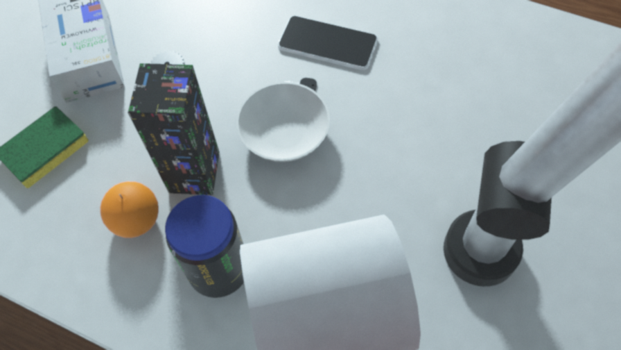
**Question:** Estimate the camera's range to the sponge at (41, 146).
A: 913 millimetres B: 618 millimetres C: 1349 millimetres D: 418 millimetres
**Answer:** A

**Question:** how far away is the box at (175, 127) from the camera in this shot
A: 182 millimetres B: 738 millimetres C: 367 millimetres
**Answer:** B

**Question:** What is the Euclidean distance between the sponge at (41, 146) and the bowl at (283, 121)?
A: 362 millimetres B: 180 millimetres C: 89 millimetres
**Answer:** A

